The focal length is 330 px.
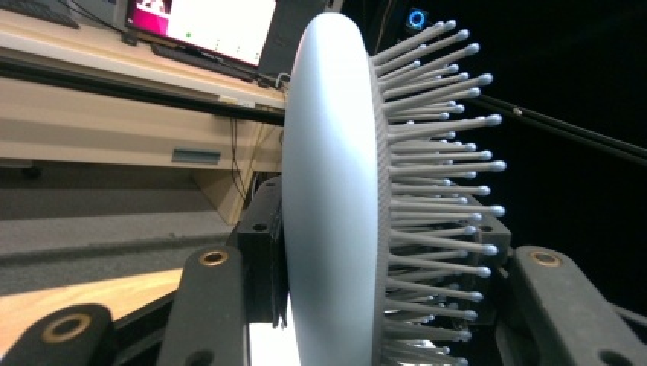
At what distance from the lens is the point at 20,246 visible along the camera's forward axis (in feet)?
3.811

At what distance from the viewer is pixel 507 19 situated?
105.6 cm

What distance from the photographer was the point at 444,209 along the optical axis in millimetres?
81

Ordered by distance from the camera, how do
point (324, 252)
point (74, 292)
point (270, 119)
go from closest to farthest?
point (324, 252) < point (74, 292) < point (270, 119)

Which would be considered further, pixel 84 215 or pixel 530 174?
pixel 84 215

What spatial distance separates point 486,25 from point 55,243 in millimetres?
1736

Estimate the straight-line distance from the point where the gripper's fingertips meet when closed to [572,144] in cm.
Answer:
107.8

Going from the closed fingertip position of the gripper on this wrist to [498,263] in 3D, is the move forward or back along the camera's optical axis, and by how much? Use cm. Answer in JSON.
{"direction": "back", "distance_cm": 3.4}

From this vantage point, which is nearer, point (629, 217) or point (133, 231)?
point (629, 217)

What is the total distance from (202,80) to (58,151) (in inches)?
21.71

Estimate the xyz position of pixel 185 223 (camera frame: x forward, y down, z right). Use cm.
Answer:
(162.0, 20.3, -67.5)

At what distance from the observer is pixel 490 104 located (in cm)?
108.0

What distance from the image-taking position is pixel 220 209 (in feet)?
5.859

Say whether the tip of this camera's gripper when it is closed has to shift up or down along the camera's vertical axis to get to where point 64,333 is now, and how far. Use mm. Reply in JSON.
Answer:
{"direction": "down", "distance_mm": 18}

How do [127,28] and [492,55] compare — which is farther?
[127,28]

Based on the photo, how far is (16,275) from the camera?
1.068m

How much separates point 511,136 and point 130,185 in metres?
1.764

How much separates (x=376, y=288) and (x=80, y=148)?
4.650 ft

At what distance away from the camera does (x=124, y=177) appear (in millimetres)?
1763

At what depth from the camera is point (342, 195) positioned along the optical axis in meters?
0.063

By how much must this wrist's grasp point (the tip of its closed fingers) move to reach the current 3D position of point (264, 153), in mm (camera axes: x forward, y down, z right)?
(1551, -152, -302)

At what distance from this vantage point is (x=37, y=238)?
121.8 centimetres

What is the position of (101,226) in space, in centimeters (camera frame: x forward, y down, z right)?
(139.0, 18.8, -93.8)

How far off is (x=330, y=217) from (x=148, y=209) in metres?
1.774

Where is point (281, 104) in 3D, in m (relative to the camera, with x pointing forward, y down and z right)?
(1.507, -0.355, -0.188)

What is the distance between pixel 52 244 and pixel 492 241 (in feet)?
5.121

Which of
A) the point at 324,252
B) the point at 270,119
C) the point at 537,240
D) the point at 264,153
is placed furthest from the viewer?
the point at 264,153
